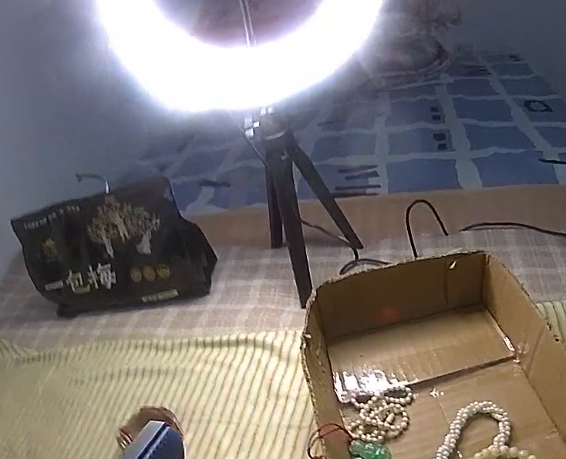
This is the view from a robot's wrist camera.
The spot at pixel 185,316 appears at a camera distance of 528 mm.
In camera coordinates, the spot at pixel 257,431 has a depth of 368 mm.
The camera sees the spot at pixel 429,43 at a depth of 1083 mm.
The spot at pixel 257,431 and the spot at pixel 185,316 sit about 195 mm from each other.
